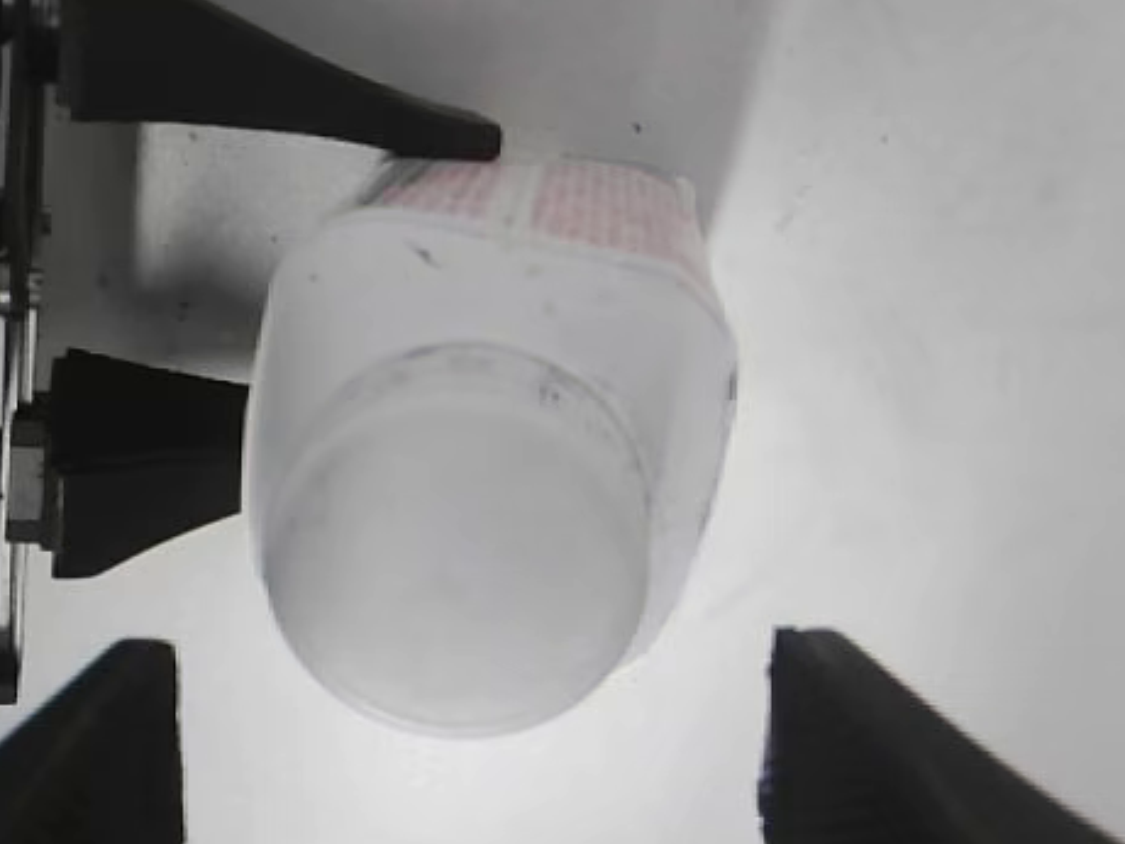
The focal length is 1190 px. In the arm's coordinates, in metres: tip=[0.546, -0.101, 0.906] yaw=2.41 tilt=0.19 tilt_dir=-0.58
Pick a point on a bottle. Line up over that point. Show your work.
Bottle: pixel (679, 371)
Where the gripper would land: (478, 712)
Offset right in the image ≈ 0.018 m
Offset up in the image ≈ 0.028 m
Image right, in the arm's axes = (cos(yaw), sin(yaw)) = (cos(2.41), sin(2.41)) = (-0.744, 0.668)
Image up, in the arm's axes = (-sin(yaw), cos(yaw)) = (-0.668, -0.744)
Move = offset right * image right + offset up * image up = 0.018 * (-0.744, 0.668) + 0.028 * (-0.668, -0.744) = (-0.032, -0.009) m
Goal = tip + move = (0.546, -0.101) + (-0.032, -0.009) = (0.514, -0.110) m
Distance to move = sqrt((-0.032)^2 + (-0.009)^2) = 0.033 m
Lined up before moving (within 0.02 m)? 0.033 >= 0.02, so no
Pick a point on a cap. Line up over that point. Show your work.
Cap: pixel (450, 540)
Where the gripper would land: (478, 712)
Offset right in the image ≈ -0.003 m
Offset up in the image ≈ 0.020 m
Image right, in the arm's axes = (cos(yaw), sin(yaw)) = (cos(2.41), sin(2.41)) = (-0.744, 0.668)
Image up, in the arm's axes = (-sin(yaw), cos(yaw)) = (-0.668, -0.744)
Move = offset right * image right + offset up * image up = -0.003 * (-0.744, 0.668) + 0.020 * (-0.668, -0.744) = (-0.011, -0.017) m
Goal = tip + move = (0.546, -0.101) + (-0.011, -0.017) = (0.535, -0.118) m
Distance to move = sqrt((-0.011)^2 + (-0.017)^2) = 0.02025 m
Lined up before moving (within 0.02 m)? 0.02025 >= 0.02, so no
